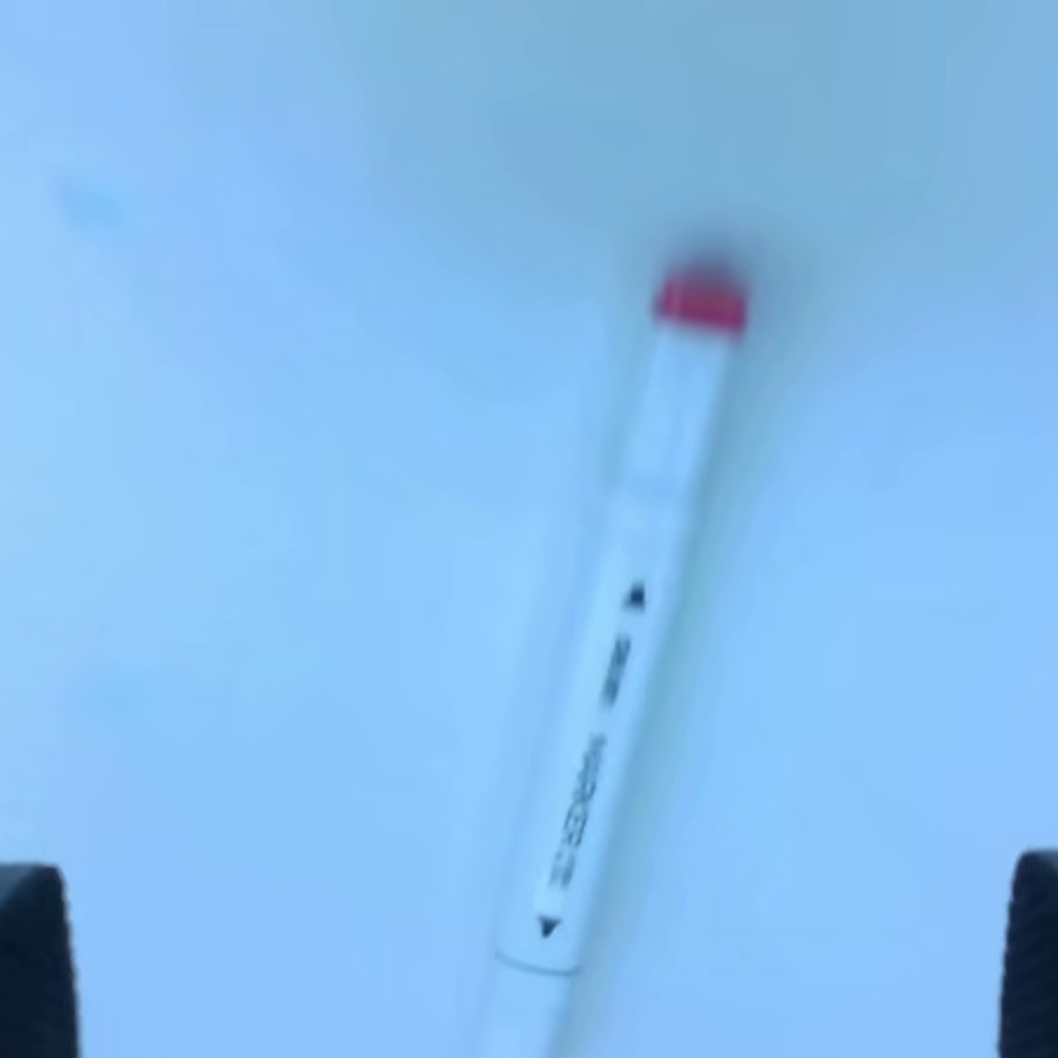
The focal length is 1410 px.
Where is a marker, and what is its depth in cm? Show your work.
Pixel: (622, 611)
Edge pixels: (566, 684), (643, 704)
Span in pixels = sqrt((643 - 566)^2 + (704 - 684)^2) = 80 px
True span: about 1.3 cm
Distance from the camera = focal length * true span / span in pixels = 1410 * 1.3 / 80 = 22.9 cm
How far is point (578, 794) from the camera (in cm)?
24.2
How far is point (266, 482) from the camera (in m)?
0.235
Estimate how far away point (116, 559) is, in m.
0.242
